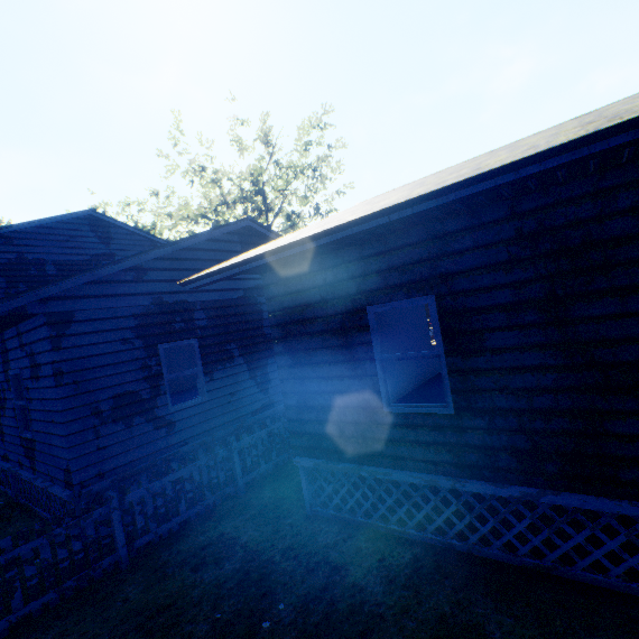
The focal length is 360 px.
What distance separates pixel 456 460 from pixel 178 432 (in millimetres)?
6356

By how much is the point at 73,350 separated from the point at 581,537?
854 centimetres

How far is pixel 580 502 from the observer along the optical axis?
3886 millimetres

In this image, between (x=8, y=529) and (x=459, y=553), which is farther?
(x=8, y=529)

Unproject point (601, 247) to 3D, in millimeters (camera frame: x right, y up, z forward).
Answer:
(2859, 731, 3652)

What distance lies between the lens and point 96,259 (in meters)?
16.9

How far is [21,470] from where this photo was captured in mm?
8821

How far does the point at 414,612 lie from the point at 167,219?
4220 centimetres

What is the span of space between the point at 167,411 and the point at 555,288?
25.9ft

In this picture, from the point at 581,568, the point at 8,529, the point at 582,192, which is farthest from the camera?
the point at 8,529

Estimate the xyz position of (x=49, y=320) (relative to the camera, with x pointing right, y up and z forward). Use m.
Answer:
(-5.08, -0.02, 6.75)

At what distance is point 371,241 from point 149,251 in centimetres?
519

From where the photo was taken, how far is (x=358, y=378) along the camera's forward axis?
18.3 feet

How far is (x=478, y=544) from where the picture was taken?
15.8 ft

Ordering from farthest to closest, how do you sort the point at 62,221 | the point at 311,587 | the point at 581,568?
the point at 62,221
the point at 311,587
the point at 581,568

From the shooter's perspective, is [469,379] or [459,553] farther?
[459,553]

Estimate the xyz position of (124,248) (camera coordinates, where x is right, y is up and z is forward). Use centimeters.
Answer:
(-972, 354, 1798)

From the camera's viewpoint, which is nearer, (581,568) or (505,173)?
(505,173)

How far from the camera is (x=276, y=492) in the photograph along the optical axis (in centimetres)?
764

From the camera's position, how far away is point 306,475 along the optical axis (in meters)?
6.56

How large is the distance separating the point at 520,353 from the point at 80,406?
7.63 metres

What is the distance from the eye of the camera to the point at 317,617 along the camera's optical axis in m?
4.24

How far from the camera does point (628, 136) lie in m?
2.55
